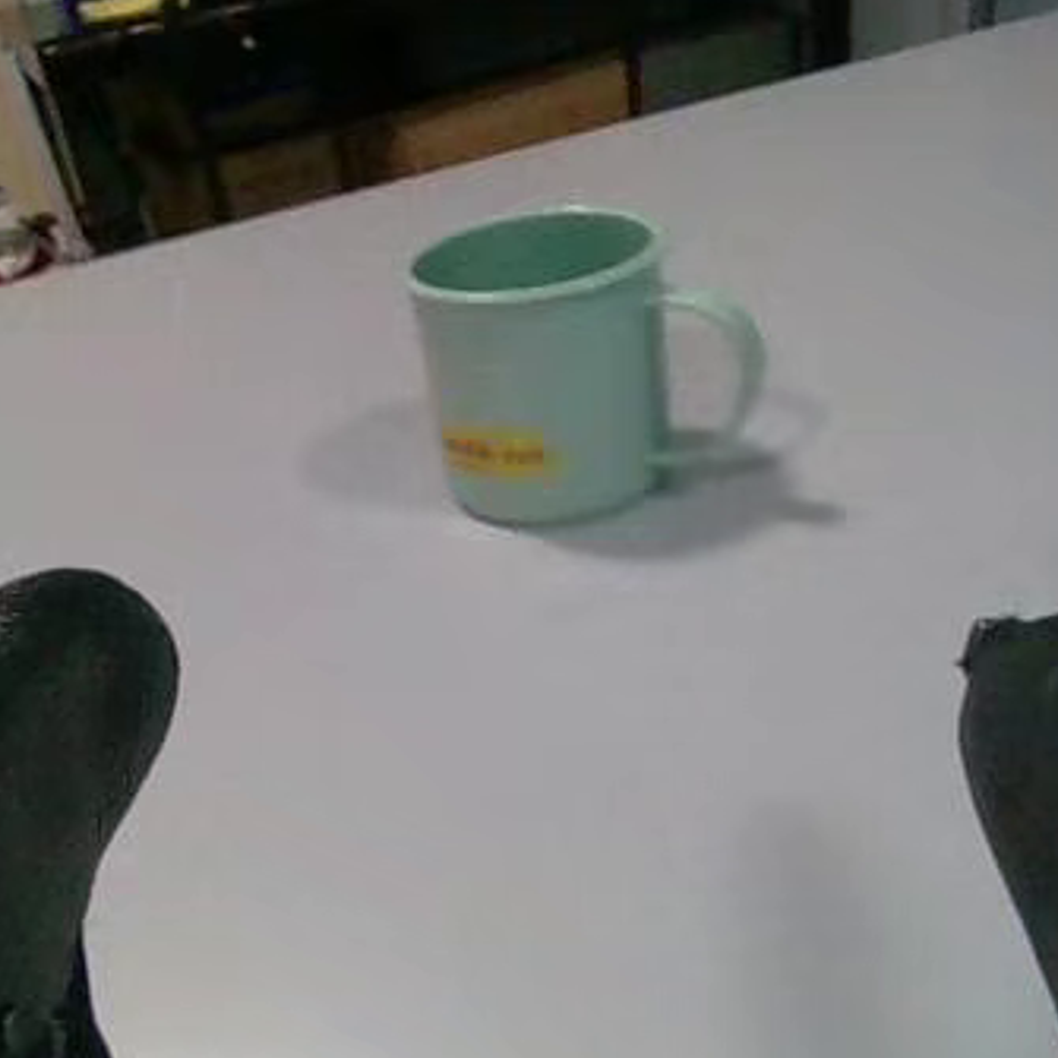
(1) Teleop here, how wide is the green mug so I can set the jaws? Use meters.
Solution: 0.09 m
